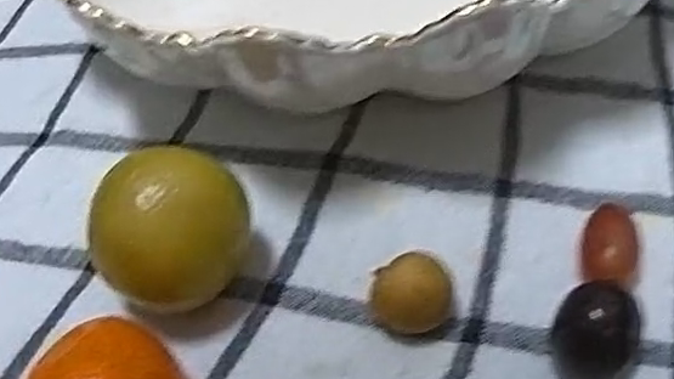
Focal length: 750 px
Turn the picture a quarter turn counterclockwise: would the yellow-green round fruit at (169, 226) be above or below the small yellow-brown fruit at (412, 292)? below
For the sentence 'the yellow-green round fruit at (169, 226) is ___ than the small yellow-brown fruit at (412, 292)', which word would give a wrong statement, bigger or smaller? smaller
If you covered the left half of this photo with your hand, would most of the yellow-green round fruit at (169, 226) still be visible? no
